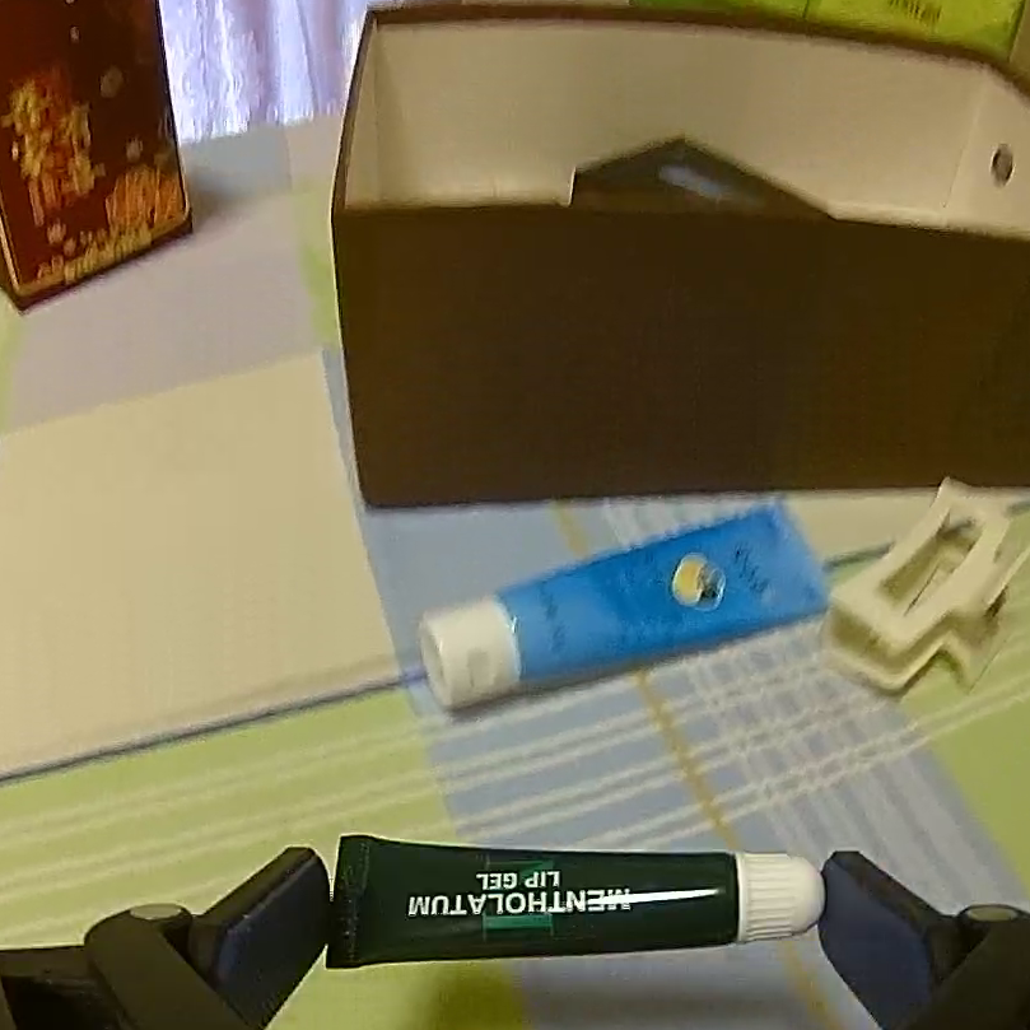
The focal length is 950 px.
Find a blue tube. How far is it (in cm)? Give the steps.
Location: (742, 576)
Edges: (605, 555), (636, 663)
Size in pixels = sqrt((636 - 605)^2 + (663 - 555)^2) = 112 px
True size: about 3.6 cm
Distance from the camera = focal length * true size / size in pixels = 950 * 3.6 / 112 = 30.5 cm
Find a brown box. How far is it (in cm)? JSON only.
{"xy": [989, 311], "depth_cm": 28.6}
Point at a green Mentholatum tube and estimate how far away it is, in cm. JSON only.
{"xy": [402, 898], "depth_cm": 14.6}
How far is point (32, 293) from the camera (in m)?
0.395
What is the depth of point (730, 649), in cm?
30.7
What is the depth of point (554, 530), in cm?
33.2
